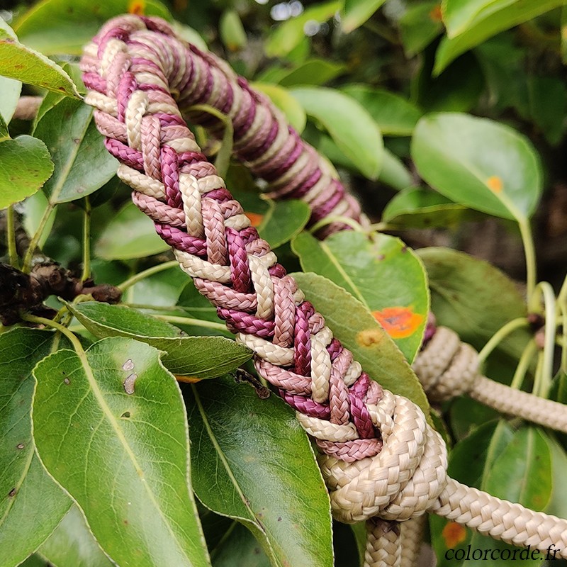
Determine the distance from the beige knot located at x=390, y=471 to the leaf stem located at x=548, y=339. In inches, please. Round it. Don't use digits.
Four inches
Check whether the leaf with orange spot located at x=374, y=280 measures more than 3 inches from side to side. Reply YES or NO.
NO
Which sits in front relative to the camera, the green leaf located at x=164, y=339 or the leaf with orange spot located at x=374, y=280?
The green leaf
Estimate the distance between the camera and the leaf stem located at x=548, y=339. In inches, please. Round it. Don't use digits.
Nine inches
